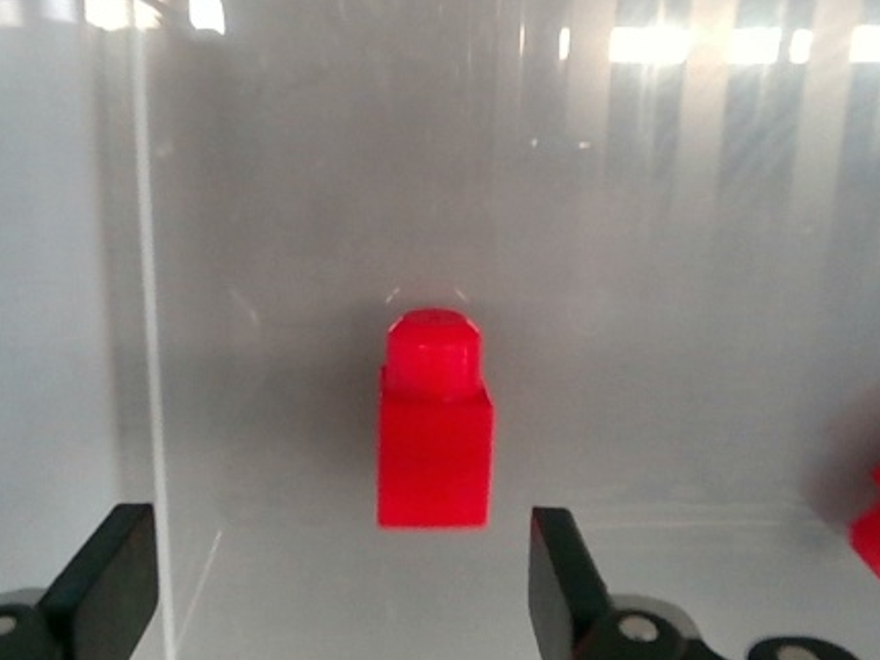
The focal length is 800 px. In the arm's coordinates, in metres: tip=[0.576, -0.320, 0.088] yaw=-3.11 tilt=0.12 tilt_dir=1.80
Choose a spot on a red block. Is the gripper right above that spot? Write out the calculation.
Red block: at (436, 412)
Where the gripper would land: (351, 402)
Gap right in the picture ≈ 0.024 m
Gap up in the picture ≈ 0.011 m
Picture right, in the arm's axes = (cos(yaw), sin(yaw)) = (cos(-3.11), sin(-3.11)) = (-1.000, -0.032)
Picture up, in the arm's axes = (-sin(yaw), cos(yaw)) = (0.032, -1.000)
Move = gap right · picture right + gap up · picture up = 0.024 · (-1.000, -0.032) + 0.011 · (0.032, -1.000) = (-0.024, -0.012) m
Goal = tip + move = (0.576, -0.320) + (-0.024, -0.012) = (0.552, -0.332) m
Length of the move = √((-0.024)² + (-0.012)²) = 0.027 m
Lined up (within 0.02 m)? 0.027 ≥ 0.02, so no
